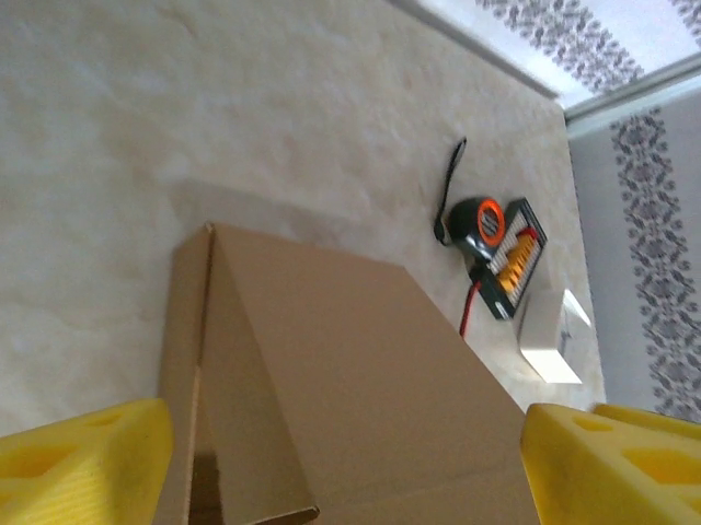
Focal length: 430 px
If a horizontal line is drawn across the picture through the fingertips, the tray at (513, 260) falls above it.
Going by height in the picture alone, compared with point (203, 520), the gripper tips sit higher.
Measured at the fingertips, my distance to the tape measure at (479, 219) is 344 millimetres.
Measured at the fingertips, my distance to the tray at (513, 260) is 412 millimetres.
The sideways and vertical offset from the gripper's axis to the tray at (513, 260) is 179 millimetres right and 126 millimetres down.
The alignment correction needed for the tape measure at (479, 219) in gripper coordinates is 124 millimetres right and 66 millimetres down.
